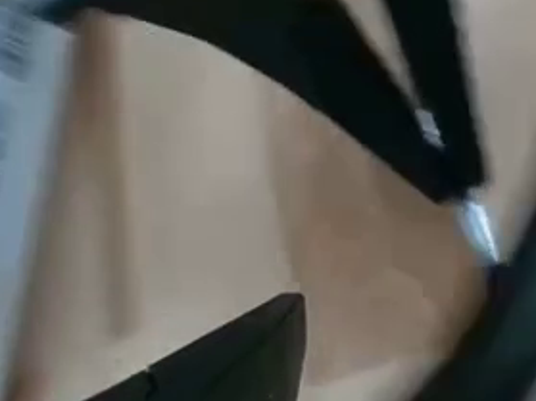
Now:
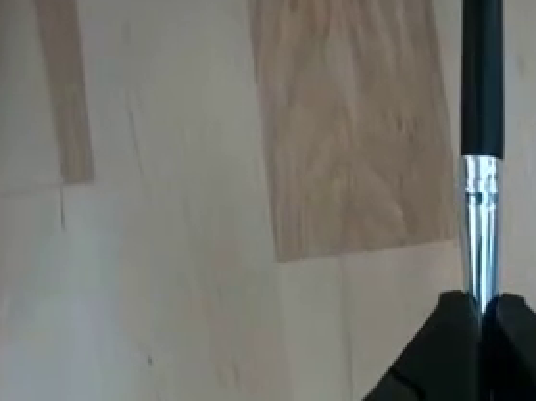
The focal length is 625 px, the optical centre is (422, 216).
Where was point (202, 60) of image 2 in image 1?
[231, 198]
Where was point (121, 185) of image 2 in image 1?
[161, 332]
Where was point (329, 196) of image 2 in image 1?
[360, 306]
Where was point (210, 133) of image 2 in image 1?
[240, 265]
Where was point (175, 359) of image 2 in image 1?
out of view
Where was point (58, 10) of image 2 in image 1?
[111, 184]
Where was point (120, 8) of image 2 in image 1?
[160, 170]
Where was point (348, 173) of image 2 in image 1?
[377, 278]
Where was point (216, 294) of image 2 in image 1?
out of view
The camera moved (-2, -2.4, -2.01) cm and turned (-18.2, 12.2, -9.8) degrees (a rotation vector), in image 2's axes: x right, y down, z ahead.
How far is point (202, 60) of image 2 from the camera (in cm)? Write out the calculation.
In image 1: (231, 198)
Lens distortion: small
Corrected for the turn = (231, 198) rotated by (18.2, -12.2, 9.8) degrees = (77, -74)
Disparity in y = -74 - 60 = -134 px
Pixels from centre = -74 - 216 = -290 px
Depth = (focal length * move down - pixels from centre * move ahead) / disparity = (625 * (-2.4) - (-290) * (-2.01)) / (-134) = (-1500 - 582.9) / (-134) = -2082.9 / (-134) = 15.5 cm
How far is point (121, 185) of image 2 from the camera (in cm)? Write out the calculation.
In image 1: (161, 332)
Lens distortion: small
Corrected for the turn = (161, 332) rotated by (18.2, -12.2, 9.8) degrees = (-16, 69)
Disparity in x = -16 - 121 = -137 px
Pixels from centre = -16 - 422 = -438 px
Depth = (focal length * move right - pixels from centre * move ahead) / disparity = (625 * (-2) - (-438) * (-2.01)) / (-137) = (-1250 - 880.38) / (-137) = -2130.38 / (-137) = 15.6 cm
